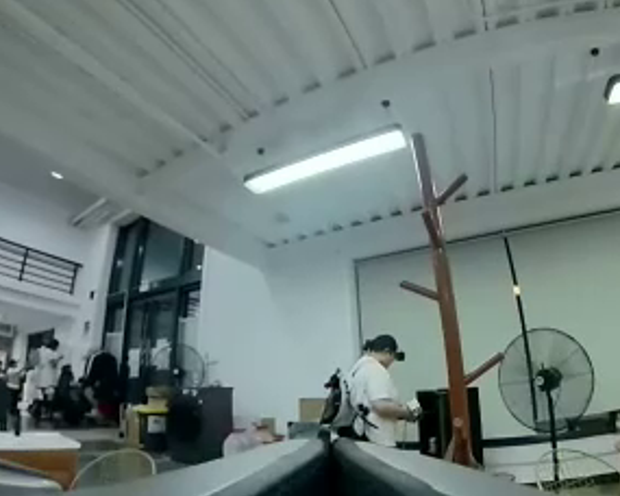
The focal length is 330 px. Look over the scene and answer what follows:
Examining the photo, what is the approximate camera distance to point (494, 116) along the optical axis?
2.89 metres

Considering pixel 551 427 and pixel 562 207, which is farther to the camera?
pixel 562 207

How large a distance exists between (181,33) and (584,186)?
481.2cm

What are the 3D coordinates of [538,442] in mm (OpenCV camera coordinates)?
(2678, 2251, 2976)

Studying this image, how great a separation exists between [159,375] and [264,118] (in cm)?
521.6

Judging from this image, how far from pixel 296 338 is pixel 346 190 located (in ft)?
7.85

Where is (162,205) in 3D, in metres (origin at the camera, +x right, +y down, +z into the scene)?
(-1.787, -0.529, 3.832)

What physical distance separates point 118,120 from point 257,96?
136.9 centimetres

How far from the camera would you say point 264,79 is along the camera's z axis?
258.0 centimetres

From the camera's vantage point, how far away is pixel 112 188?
329.3 centimetres

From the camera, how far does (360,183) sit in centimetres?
403.0

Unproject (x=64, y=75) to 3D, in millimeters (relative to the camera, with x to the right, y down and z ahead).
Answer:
(-2048, -1473, 2277)

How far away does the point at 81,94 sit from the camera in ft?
8.19

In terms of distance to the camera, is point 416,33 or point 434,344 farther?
point 434,344

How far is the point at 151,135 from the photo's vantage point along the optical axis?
309.1cm

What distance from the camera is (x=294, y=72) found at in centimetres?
253.3

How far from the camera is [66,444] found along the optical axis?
1.98m

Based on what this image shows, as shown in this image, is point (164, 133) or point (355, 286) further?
point (355, 286)

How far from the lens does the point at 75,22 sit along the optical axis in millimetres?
1852

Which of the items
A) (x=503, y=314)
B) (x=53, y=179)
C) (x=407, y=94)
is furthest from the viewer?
(x=53, y=179)

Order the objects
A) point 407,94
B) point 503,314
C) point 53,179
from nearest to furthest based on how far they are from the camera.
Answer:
point 407,94 < point 503,314 < point 53,179

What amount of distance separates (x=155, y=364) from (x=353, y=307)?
4.06m

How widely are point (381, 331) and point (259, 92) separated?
11.522ft
